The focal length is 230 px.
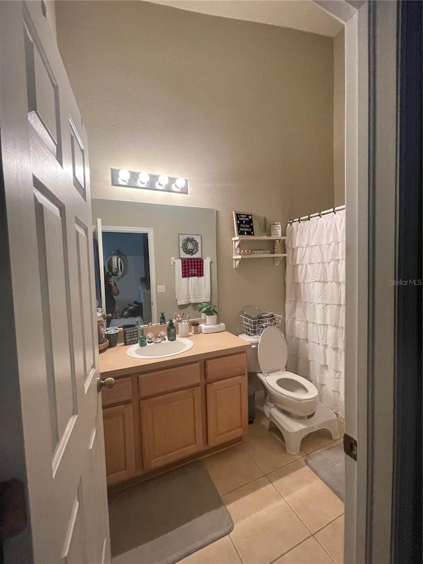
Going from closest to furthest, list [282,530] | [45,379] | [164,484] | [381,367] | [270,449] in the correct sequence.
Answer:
[45,379] < [381,367] < [282,530] < [164,484] < [270,449]

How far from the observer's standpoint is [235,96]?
2.17 meters

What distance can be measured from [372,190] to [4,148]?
2.26 ft

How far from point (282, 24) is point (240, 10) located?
514 mm

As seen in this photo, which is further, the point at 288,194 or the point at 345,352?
the point at 288,194

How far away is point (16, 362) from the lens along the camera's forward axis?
1.09 ft

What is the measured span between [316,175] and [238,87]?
47.7 inches

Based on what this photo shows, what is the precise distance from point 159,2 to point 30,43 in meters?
2.18

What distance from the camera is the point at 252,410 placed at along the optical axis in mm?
2129

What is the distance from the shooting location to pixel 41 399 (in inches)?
16.3

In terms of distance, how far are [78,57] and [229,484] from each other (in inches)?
124

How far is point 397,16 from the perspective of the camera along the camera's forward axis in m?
0.48

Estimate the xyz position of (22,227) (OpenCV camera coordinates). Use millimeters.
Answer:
(-304, -87, 373)

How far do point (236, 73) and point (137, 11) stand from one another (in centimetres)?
90

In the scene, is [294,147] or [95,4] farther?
[294,147]

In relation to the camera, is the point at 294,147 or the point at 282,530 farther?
the point at 294,147

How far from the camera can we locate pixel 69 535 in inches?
21.7

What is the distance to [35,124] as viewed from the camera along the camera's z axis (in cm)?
48

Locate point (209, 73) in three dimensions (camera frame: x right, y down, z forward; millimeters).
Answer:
(-21, -1849, 2053)

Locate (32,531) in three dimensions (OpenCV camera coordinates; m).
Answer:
(-0.28, 0.38, 0.35)

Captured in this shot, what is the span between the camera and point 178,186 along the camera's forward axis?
2.01 m

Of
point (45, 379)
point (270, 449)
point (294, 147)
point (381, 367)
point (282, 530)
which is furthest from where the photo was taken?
point (294, 147)

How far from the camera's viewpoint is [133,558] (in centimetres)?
117
